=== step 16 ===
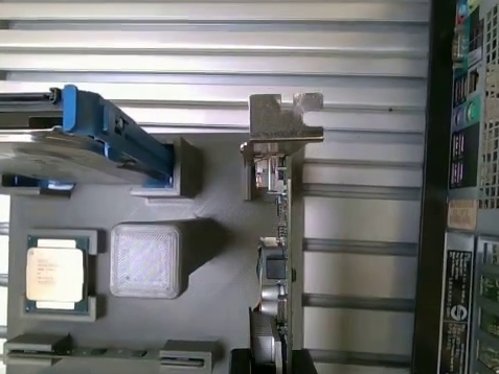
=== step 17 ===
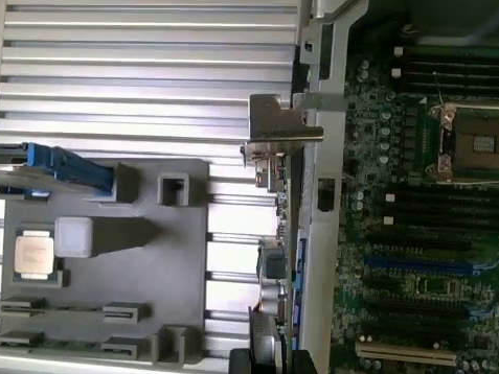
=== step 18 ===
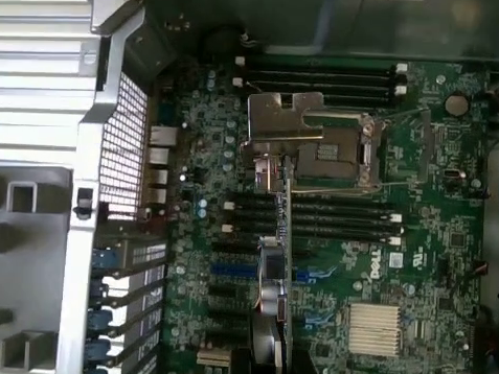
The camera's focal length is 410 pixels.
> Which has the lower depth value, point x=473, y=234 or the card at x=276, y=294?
card at x=276, y=294
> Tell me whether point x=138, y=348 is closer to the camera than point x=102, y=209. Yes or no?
No.
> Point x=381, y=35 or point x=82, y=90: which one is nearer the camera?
point x=381, y=35
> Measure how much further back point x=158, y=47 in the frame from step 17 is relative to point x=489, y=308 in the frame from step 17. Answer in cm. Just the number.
6.7
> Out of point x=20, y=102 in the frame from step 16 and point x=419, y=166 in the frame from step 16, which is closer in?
point x=20, y=102 in the frame from step 16
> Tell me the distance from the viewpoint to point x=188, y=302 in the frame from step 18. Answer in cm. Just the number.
38.3
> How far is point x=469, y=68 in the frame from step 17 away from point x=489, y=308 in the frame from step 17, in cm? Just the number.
22.3
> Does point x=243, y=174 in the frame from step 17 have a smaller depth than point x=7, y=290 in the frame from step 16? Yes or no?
No.
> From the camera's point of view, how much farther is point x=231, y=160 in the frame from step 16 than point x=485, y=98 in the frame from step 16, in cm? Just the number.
6.5
